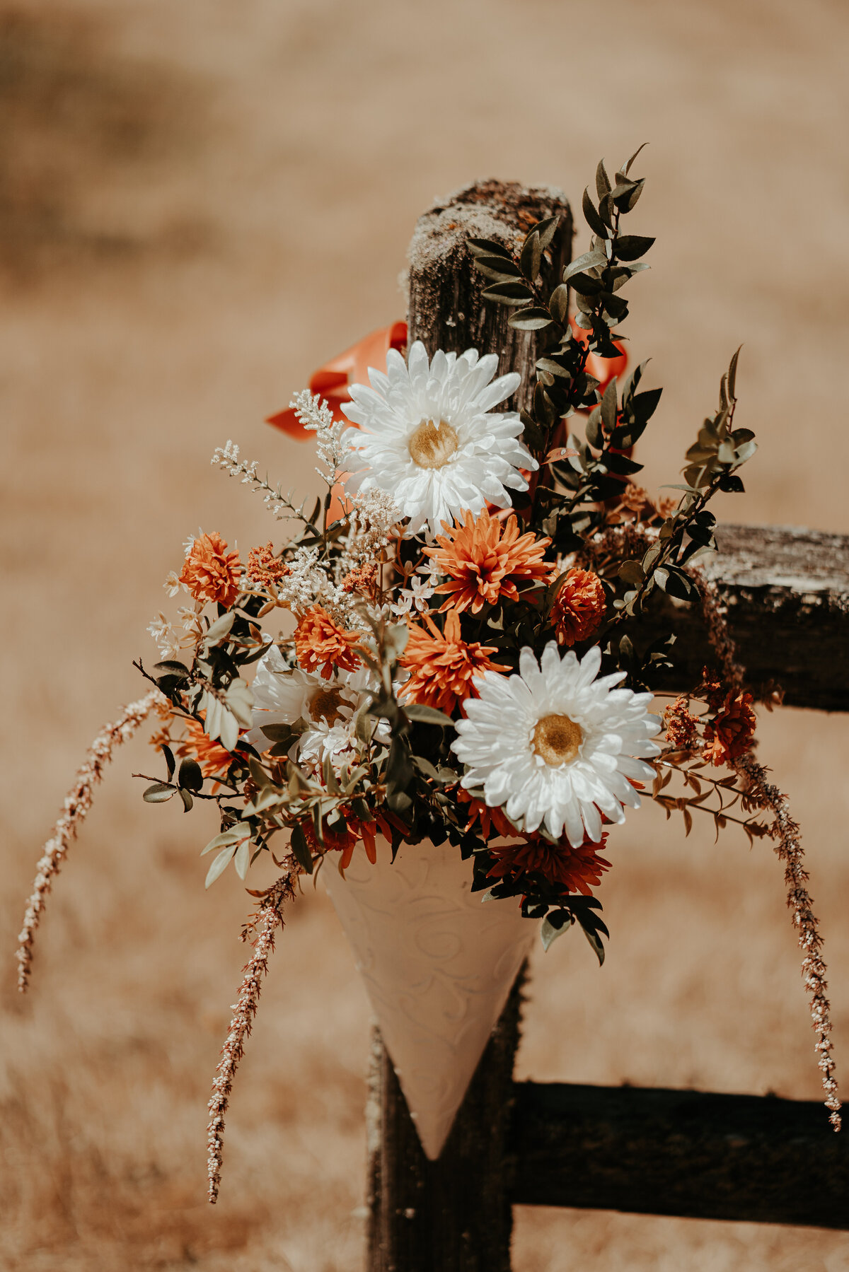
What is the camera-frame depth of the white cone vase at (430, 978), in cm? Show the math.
Edge pixels: (326, 856), (438, 1156)
Actual size across the line of sight ≈ 18.1 cm
Size in pixels = √((438 − 326)² + (1156 − 856)²) = 320 px
Focal length ≈ 2940 px
Depth = focal length × actual size / size in pixels = 2940 × 18.1 / 320 = 166.3 cm
